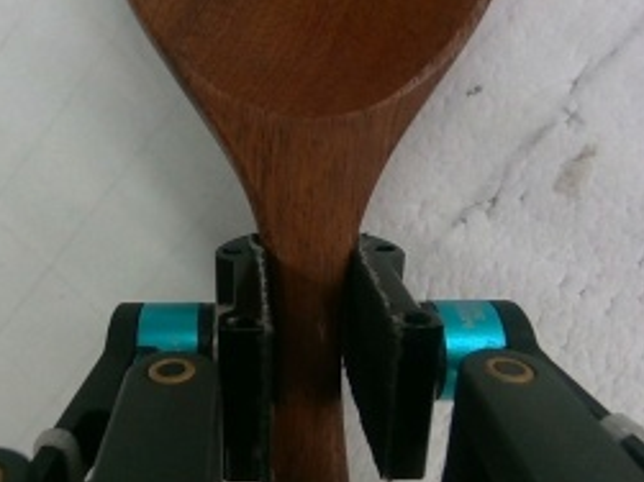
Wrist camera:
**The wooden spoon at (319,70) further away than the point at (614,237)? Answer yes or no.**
No

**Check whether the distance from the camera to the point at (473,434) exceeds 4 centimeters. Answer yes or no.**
Yes

